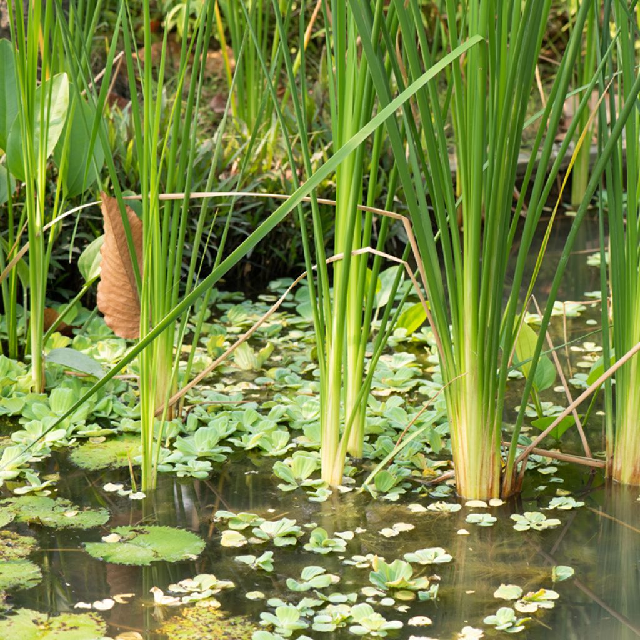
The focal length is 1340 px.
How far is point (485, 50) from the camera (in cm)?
161.6
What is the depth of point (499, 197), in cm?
168.9
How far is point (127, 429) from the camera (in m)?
2.091
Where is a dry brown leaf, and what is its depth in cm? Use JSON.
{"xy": [120, 270], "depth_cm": 210.1}
